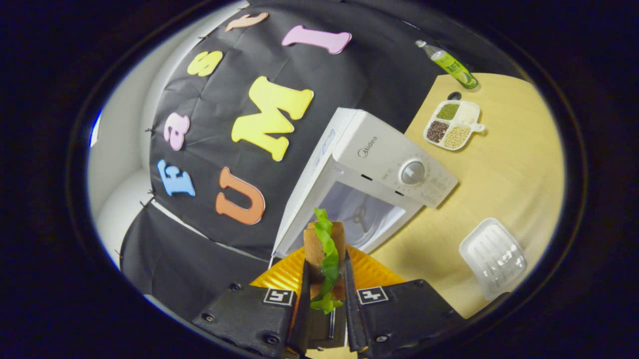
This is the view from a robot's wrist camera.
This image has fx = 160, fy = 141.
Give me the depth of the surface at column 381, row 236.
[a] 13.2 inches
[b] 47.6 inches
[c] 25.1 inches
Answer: [a] 13.2 inches
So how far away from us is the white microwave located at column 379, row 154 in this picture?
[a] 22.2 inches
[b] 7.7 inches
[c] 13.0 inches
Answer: [b] 7.7 inches
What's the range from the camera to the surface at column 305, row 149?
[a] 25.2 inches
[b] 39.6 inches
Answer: [a] 25.2 inches
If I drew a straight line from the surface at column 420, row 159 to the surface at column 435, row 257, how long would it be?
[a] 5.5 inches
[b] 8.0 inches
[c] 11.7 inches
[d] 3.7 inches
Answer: [b] 8.0 inches
